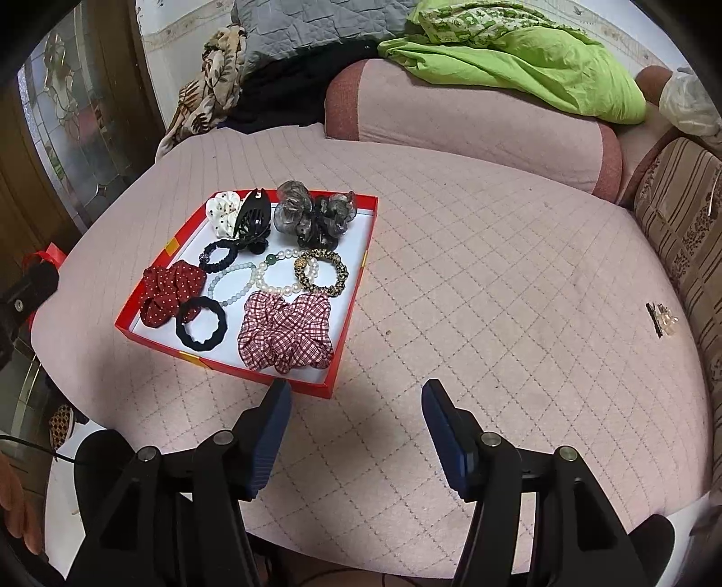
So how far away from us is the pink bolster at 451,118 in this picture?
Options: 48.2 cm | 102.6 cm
48.2 cm
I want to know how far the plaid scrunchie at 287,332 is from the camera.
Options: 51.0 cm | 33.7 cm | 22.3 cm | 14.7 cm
22.3 cm
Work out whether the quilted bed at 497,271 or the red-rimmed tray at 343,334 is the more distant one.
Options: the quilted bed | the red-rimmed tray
the quilted bed
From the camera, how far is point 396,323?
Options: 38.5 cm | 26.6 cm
26.6 cm
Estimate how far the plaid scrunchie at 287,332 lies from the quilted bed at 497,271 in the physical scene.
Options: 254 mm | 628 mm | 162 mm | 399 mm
254 mm
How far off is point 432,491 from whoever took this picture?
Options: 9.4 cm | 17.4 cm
17.4 cm
